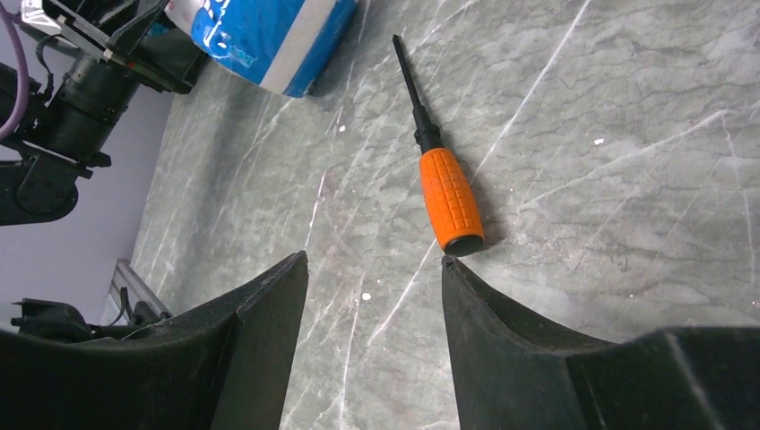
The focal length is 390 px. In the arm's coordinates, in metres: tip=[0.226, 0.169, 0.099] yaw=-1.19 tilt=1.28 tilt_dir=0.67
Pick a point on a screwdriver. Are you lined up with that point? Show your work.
Screwdriver: at (450, 199)
Going straight down, the gripper lands at: (490, 282)
Offset right in the image ≈ -0.006 m
Offset up in the image ≈ 0.042 m
Image right, in the arm's axes = (cos(yaw), sin(yaw)) = (cos(-1.19), sin(-1.19)) = (0.372, -0.928)
Image up, in the arm's axes = (-sin(yaw), cos(yaw)) = (0.928, 0.372)
Move = offset right · image right + offset up · image up = -0.006 · (0.372, -0.928) + 0.042 · (0.928, 0.372) = (0.037, 0.021) m
Target = tip + move = (0.226, 0.169) + (0.037, 0.021) = (0.263, 0.190) m
Distance to move = √(0.037² + 0.021²) = 0.043 m
Lined up (within 0.02 m)? 0.043 ≥ 0.02, so no
